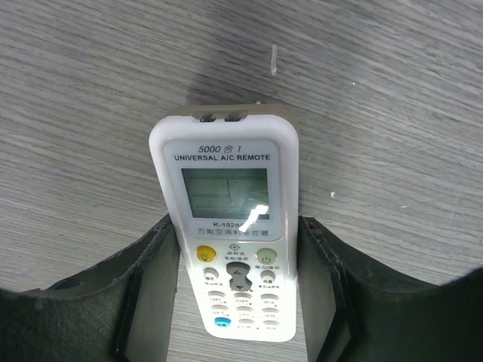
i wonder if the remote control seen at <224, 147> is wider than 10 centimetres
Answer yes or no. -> No.
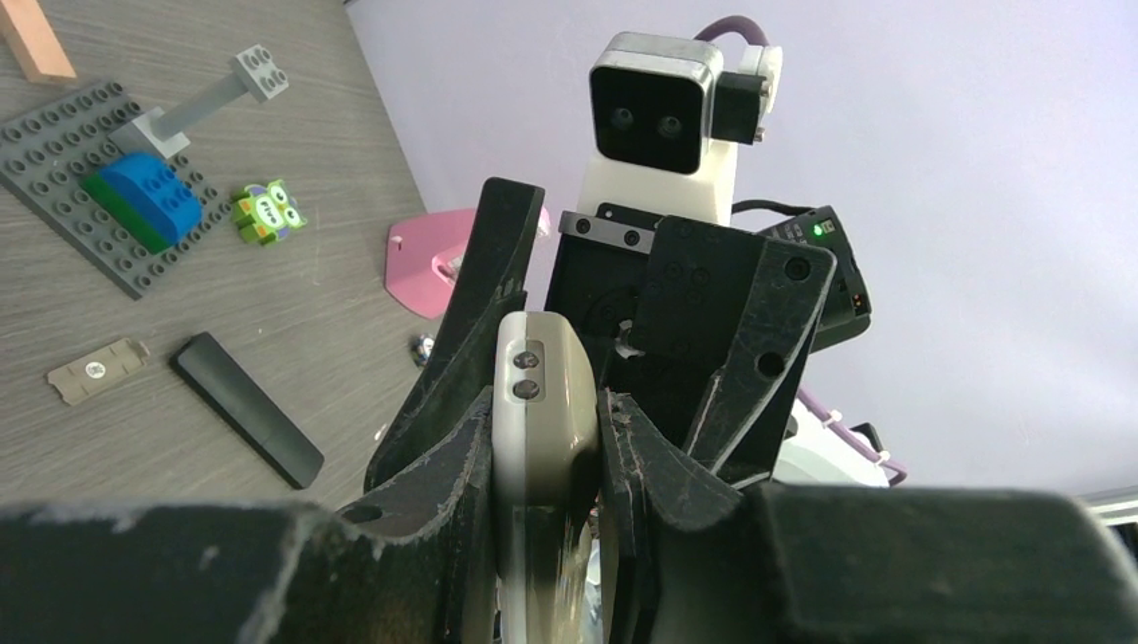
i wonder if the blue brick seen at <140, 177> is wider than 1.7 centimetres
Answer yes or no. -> Yes.
